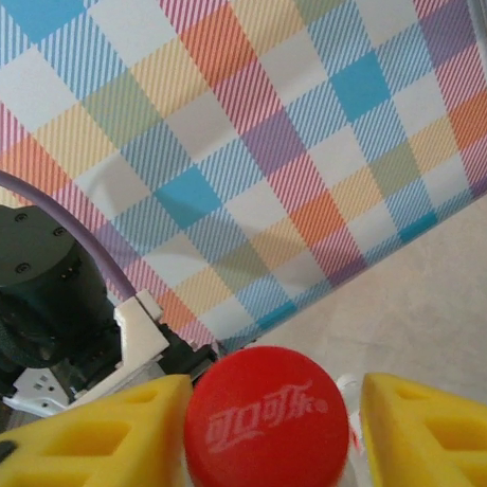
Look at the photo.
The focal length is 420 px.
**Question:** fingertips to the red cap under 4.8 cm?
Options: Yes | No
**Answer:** Yes

